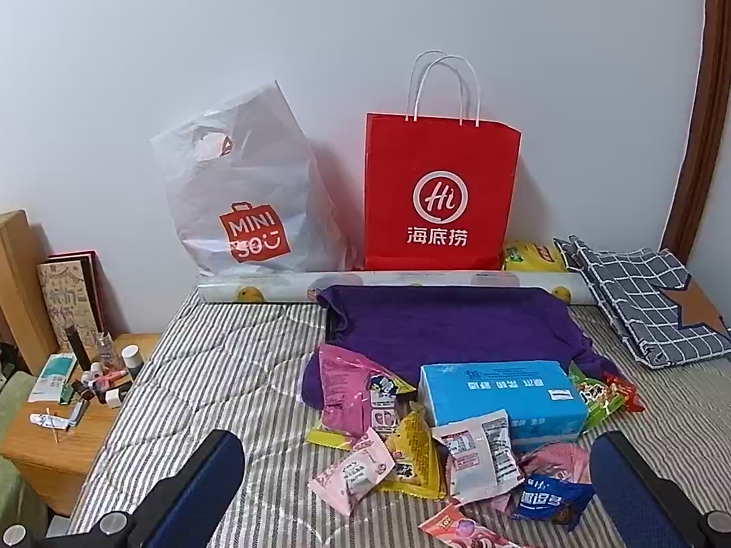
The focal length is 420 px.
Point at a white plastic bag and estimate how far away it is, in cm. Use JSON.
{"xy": [247, 198], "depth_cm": 52.5}
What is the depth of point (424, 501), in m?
0.33
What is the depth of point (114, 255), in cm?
67.6
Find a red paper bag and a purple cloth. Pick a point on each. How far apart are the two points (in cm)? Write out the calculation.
Red paper bag: pixel (442, 192), depth ≈ 61.0 cm
Purple cloth: pixel (452, 326), depth ≈ 57.7 cm
Gap in the image plane ≈ 20.4 cm
Depth gap = 61.0 - 57.7 = 3.3 cm
Distance = √(gap in the image plane² + depth gap²) = √(20.4² + 3.3²) = 20.7 cm
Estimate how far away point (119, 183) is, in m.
0.60
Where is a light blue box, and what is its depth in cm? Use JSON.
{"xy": [503, 400], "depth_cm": 37.2}
